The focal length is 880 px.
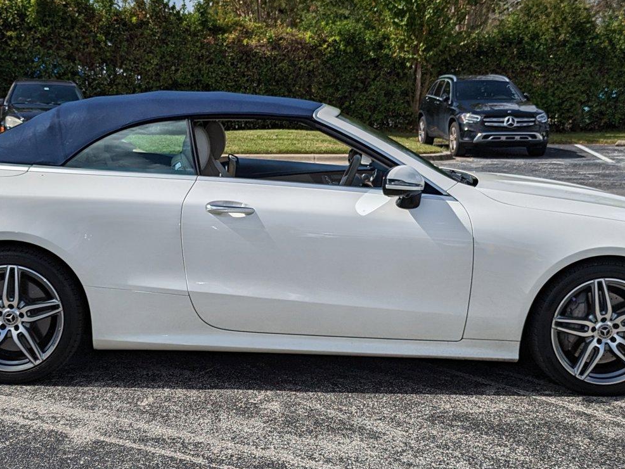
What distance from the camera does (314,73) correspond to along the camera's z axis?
24.0 m

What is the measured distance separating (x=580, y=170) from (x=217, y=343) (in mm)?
12763

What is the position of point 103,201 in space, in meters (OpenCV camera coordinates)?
(-1.06, -0.17, 4.40)

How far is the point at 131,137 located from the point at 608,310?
102 inches

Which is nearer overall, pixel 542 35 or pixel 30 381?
pixel 30 381

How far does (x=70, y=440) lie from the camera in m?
3.80

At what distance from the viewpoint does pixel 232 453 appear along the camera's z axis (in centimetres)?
372

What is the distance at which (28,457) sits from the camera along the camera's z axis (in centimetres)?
360

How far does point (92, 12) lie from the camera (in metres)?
22.7

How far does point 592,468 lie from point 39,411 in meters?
2.50

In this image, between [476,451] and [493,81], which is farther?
[493,81]

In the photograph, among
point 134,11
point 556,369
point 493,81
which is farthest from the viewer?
point 134,11

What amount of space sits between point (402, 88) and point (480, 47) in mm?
2463

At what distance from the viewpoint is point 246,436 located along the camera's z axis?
12.8 feet

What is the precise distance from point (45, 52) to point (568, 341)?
20305 millimetres

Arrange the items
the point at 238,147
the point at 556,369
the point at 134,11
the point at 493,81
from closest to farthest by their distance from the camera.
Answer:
1. the point at 556,369
2. the point at 238,147
3. the point at 493,81
4. the point at 134,11

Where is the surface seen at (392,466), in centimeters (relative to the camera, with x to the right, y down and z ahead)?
(33, 96, 365)

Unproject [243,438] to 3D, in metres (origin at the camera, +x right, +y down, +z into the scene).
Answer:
(-0.31, 0.90, 3.88)

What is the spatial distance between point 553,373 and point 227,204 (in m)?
1.87

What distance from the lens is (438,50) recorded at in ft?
76.3

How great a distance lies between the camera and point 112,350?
4.88m

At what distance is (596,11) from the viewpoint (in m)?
62.4
